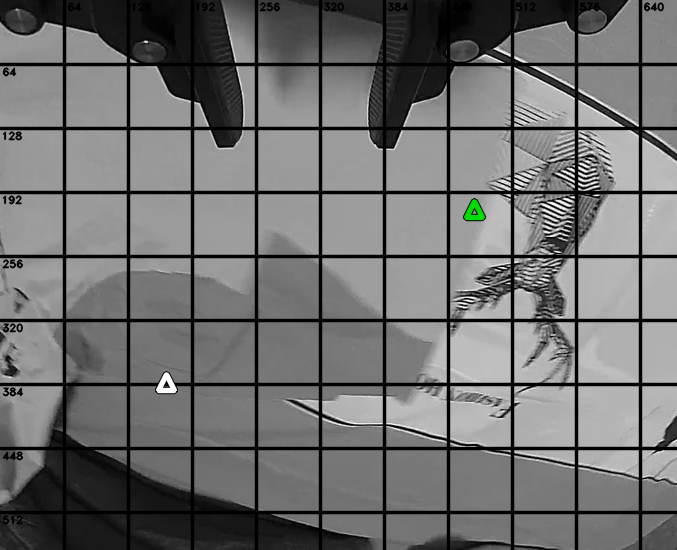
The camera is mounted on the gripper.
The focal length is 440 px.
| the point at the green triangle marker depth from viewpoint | 259 millimeters |
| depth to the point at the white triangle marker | 386 millimeters |
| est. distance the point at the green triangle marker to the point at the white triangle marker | 309 millimeters |
